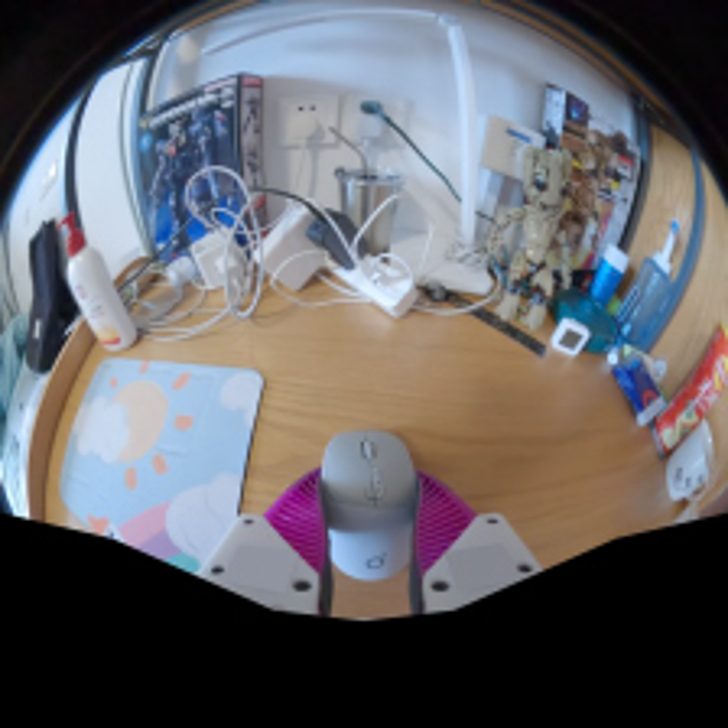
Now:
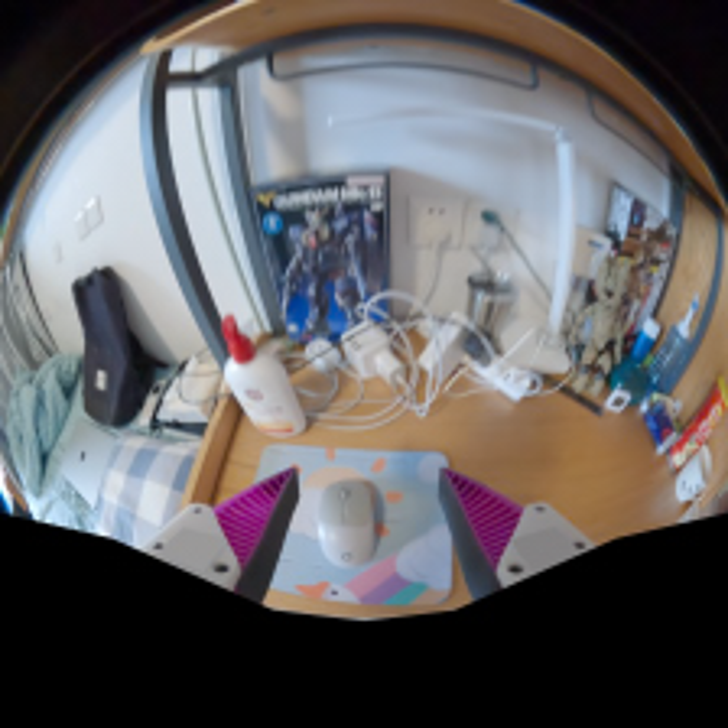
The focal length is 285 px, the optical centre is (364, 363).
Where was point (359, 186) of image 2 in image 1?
[213, 91]
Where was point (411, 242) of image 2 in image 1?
[281, 144]
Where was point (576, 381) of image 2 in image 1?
[501, 304]
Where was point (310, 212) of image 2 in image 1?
[172, 124]
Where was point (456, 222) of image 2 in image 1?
[331, 117]
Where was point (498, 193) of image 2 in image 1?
[384, 86]
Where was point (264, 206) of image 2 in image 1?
[142, 129]
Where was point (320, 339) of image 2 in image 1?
[183, 256]
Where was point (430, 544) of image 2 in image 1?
[209, 499]
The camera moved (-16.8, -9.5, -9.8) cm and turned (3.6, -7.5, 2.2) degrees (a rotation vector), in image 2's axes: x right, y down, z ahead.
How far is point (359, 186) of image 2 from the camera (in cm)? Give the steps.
In image 1: (213, 91)
Lens distortion: too large to triangulate
Depth ≈ 31.2 cm
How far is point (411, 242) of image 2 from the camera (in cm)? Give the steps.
In image 1: (281, 144)
Lens distortion: too large to triangulate
Depth ≈ 43.7 cm
